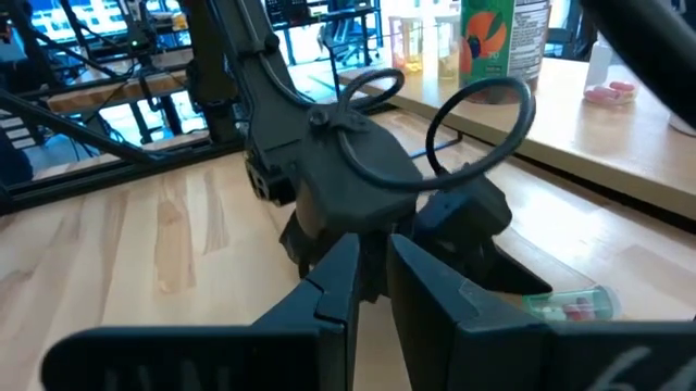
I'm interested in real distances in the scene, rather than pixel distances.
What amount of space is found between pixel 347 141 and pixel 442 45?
225 mm

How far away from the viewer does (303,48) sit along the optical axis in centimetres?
449.8

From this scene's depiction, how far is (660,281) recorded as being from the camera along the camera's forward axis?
29.0cm

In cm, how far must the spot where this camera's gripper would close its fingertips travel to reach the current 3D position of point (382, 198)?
8.3

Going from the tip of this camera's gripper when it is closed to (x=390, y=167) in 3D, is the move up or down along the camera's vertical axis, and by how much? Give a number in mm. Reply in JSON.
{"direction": "up", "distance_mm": 32}

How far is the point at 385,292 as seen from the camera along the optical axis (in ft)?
0.833

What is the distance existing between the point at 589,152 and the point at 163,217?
1.589 feet

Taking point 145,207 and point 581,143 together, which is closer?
point 581,143

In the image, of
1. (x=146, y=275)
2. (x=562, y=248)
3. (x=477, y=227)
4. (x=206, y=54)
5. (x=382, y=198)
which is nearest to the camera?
(x=382, y=198)

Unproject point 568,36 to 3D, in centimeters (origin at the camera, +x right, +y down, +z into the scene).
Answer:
(176.9, -123.7, 277.0)

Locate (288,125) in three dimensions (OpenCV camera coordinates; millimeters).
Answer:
(-45, -52, 275)

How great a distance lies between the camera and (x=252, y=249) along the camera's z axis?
15.65 inches

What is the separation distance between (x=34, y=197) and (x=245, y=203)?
1.188 ft

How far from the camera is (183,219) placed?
47.0 cm

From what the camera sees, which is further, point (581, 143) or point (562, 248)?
point (562, 248)

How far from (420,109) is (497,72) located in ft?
0.228

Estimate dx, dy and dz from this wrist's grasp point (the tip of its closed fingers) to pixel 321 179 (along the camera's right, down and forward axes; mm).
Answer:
(-24, -25, 82)

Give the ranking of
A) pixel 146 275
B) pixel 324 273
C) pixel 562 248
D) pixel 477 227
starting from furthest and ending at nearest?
pixel 146 275 → pixel 562 248 → pixel 477 227 → pixel 324 273

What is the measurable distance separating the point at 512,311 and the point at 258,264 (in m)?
0.339

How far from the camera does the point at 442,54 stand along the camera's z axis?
0.365 meters

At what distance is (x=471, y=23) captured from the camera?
26.5 cm

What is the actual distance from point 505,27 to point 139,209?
51.1cm

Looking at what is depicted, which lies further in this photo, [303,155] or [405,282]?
[303,155]

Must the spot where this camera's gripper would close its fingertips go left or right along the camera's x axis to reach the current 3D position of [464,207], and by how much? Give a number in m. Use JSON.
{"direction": "right", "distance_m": 0.068}

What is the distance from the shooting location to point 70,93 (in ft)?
4.588

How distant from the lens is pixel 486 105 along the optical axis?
0.929 feet

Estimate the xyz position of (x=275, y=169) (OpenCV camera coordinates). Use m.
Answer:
(-0.051, -0.016, 0.257)
